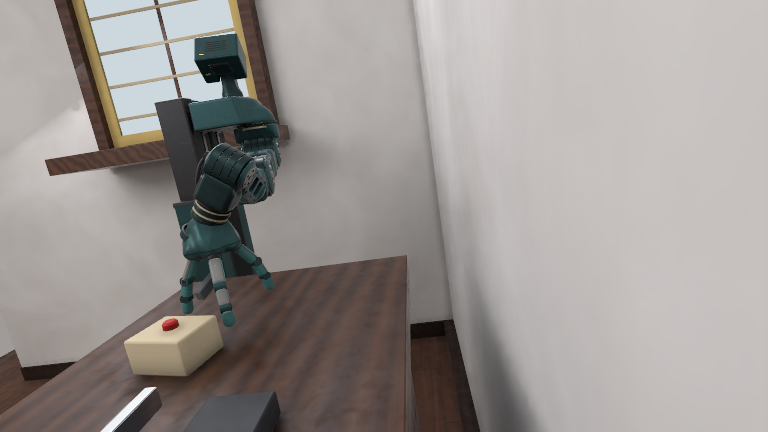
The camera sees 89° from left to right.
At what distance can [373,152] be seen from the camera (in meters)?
2.020

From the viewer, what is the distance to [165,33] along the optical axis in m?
1.926

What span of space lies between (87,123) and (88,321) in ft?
3.854

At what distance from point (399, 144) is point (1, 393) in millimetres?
2802

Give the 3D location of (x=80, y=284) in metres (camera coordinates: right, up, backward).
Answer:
(-1.787, -0.403, -2.288)

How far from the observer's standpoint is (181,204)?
1.146 metres

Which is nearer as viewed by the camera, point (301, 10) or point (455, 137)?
point (455, 137)

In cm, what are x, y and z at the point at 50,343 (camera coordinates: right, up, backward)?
(-204.9, -78.3, -238.7)

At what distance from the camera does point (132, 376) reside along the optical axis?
1.859 ft

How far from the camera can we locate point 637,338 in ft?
0.688

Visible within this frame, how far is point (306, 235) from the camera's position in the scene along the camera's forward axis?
213.9 centimetres

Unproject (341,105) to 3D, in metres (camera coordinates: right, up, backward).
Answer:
(-0.216, 0.563, -1.979)

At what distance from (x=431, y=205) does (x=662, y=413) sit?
6.153 ft

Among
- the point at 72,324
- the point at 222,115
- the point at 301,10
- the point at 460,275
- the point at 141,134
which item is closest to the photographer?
the point at 222,115

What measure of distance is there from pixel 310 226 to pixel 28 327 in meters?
1.891

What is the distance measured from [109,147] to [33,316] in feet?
4.053

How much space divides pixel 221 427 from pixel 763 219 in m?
0.435

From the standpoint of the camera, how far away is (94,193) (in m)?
2.162

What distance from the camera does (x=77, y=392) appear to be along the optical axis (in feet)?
1.794

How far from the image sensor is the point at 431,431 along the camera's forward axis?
5.005 ft

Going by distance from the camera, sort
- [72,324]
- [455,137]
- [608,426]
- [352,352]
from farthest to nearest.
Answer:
[72,324]
[455,137]
[352,352]
[608,426]

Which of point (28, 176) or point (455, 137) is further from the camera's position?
point (28, 176)

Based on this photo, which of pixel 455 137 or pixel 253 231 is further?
pixel 253 231
